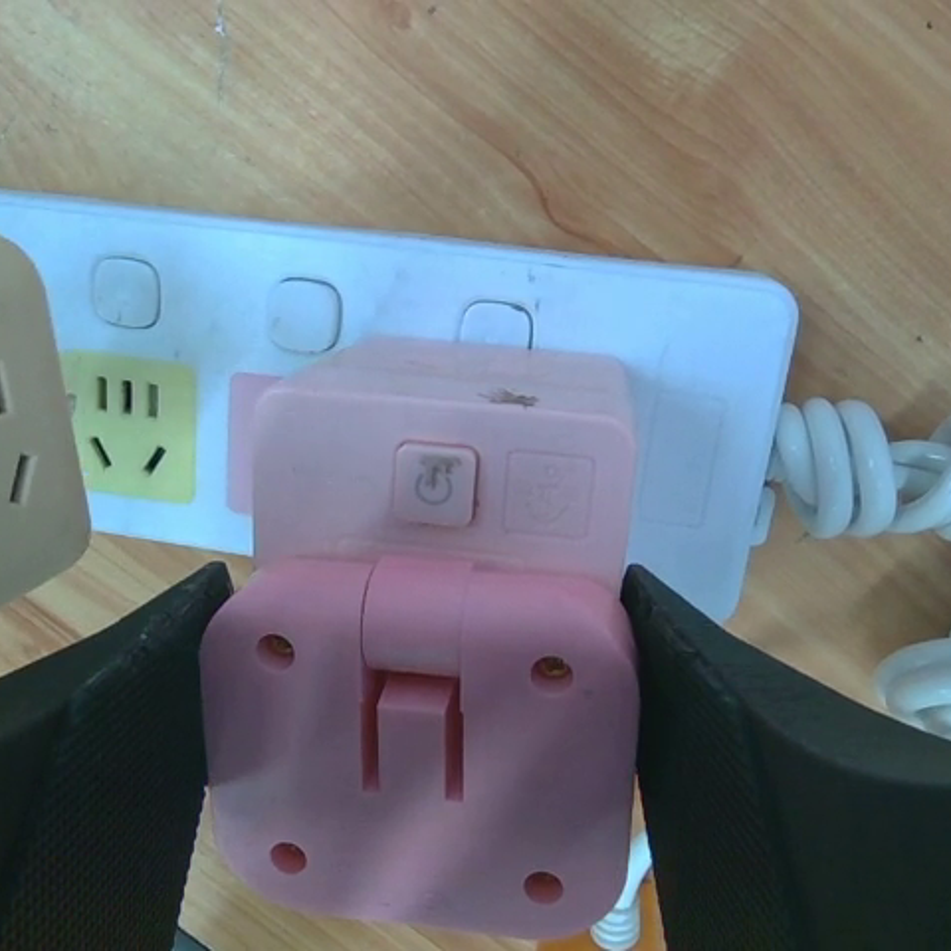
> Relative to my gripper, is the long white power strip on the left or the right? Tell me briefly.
Easy: left.
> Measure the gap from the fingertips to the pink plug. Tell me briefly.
My estimate: 1.1 in.
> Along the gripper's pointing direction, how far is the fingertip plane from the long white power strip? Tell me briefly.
The long white power strip is 2.7 in ahead.
